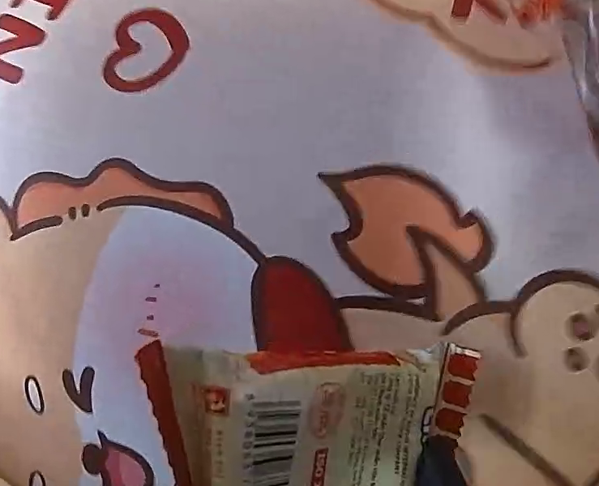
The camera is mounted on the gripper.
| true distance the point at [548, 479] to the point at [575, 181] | 8.6 centimetres |
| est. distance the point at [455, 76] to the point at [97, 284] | 11.8 centimetres |
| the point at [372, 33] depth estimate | 13.6 centimetres |
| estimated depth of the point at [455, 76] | 13.2 centimetres |
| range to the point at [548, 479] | 11.8 centimetres |
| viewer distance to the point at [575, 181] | 12.6 centimetres |
